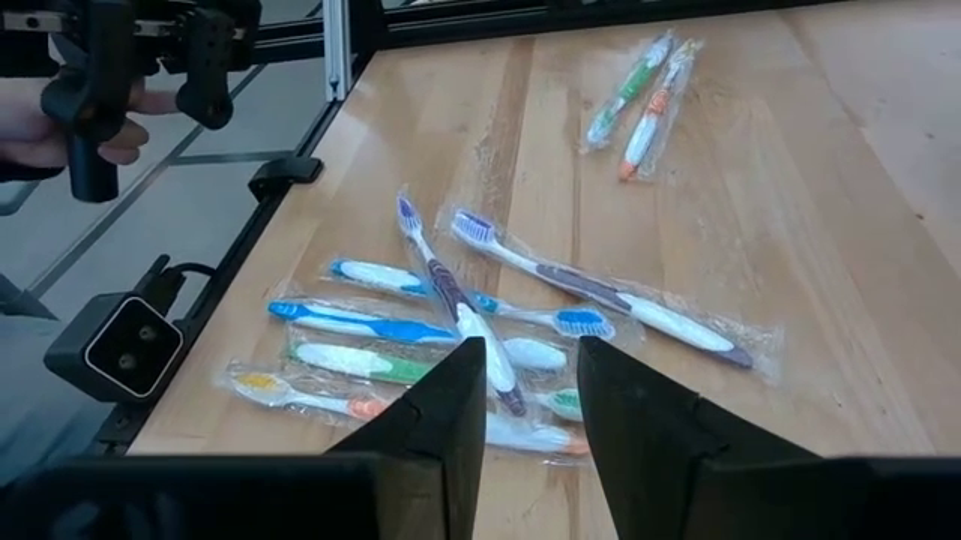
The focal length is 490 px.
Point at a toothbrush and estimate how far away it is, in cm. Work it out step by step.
Position in the image: (475, 231)
Endpoints: (454, 221), (751, 365)
Size in the image = √((751 - 454)² + (365 - 221)²) = 330 px
Real size ≈ 18.4 cm
Distance = focal length · real size / size in the image = 490 · 18.4 / 330 = 27.3 cm
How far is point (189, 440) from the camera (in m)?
0.249
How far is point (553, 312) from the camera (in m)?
0.261
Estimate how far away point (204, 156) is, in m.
2.137
